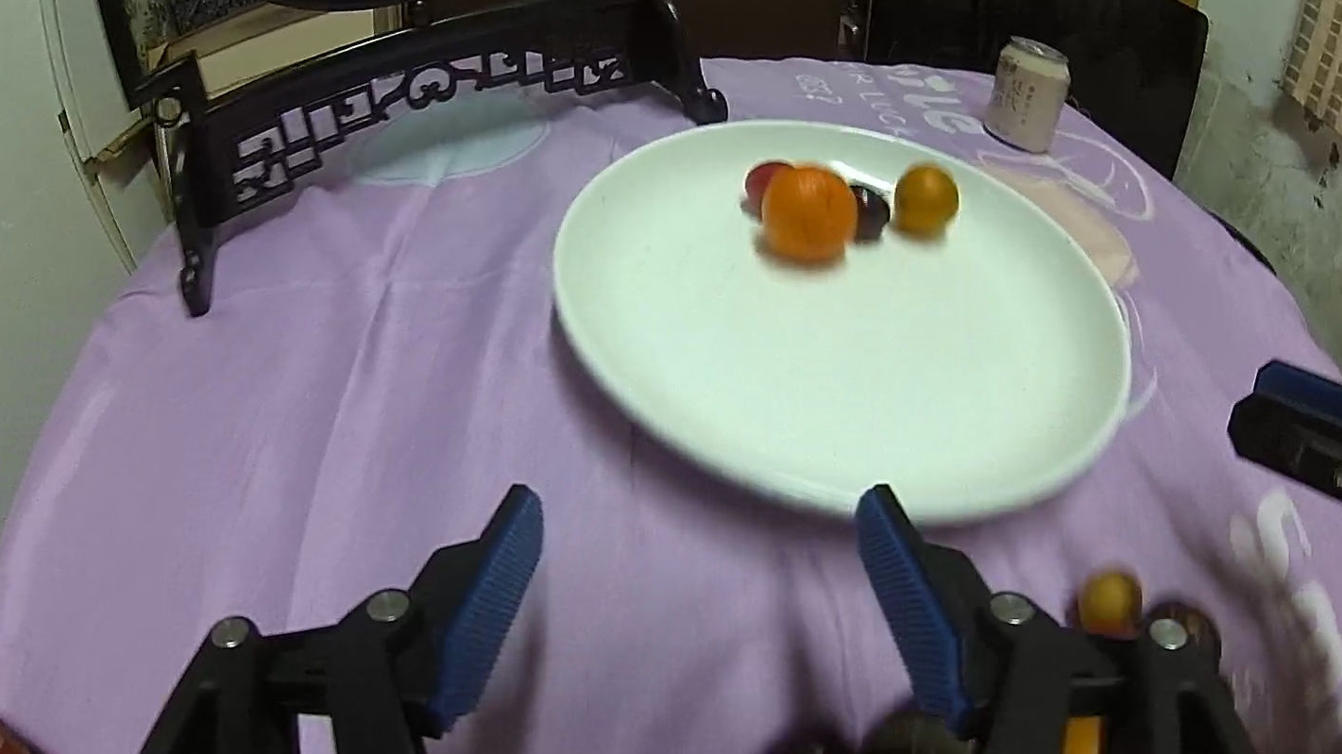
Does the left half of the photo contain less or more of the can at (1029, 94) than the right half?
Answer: Less
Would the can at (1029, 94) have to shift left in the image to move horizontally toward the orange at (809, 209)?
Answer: Yes
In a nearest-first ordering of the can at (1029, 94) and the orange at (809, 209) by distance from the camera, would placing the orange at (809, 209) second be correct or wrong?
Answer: Wrong
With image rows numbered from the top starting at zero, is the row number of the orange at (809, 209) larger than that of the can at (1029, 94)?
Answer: Yes
